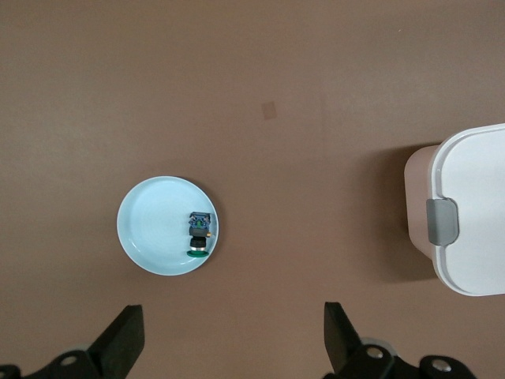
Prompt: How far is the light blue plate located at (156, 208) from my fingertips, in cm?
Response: Approximately 43.8 centimetres.

